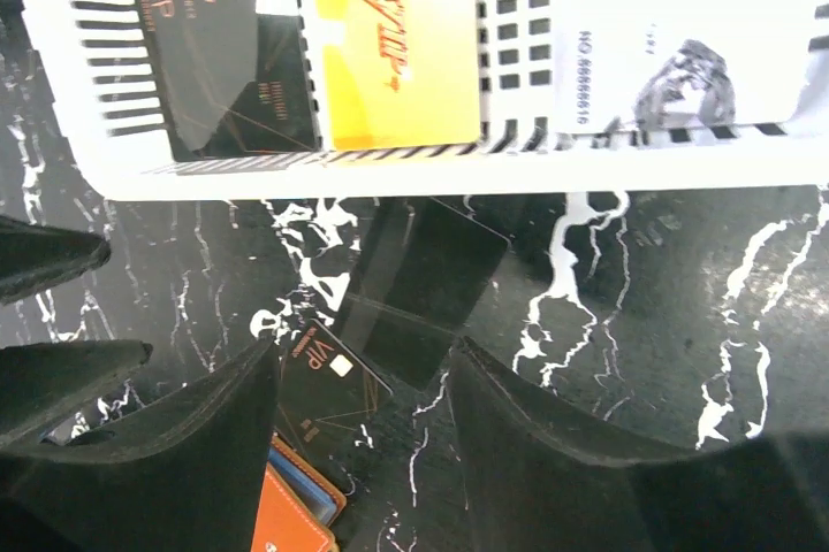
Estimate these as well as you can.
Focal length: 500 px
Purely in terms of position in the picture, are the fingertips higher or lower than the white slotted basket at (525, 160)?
In the picture, the fingertips appear lower than the white slotted basket at (525, 160).
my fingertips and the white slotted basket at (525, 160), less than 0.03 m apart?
Nope
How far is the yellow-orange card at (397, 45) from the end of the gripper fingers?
About 0.095 m from the yellow-orange card at (397, 45).
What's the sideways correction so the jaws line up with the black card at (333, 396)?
0.016 m to the left, more or less.
